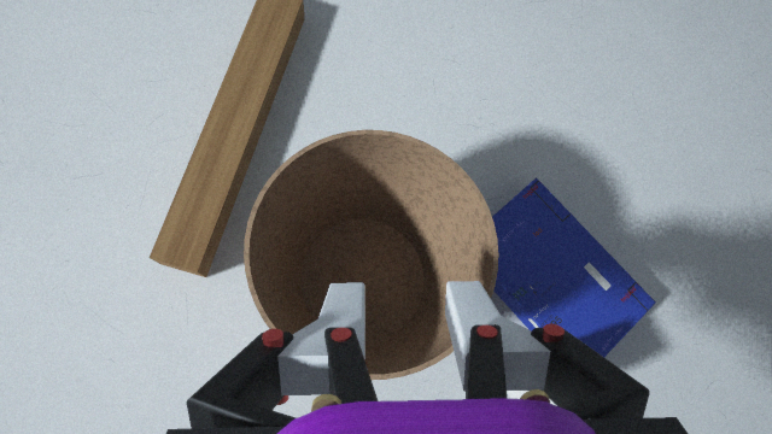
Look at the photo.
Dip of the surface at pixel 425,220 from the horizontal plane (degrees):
78°
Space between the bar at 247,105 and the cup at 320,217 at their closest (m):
0.037 m
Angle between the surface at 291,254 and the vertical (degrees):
13°
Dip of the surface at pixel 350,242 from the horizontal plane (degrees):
0°
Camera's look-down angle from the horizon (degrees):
74°
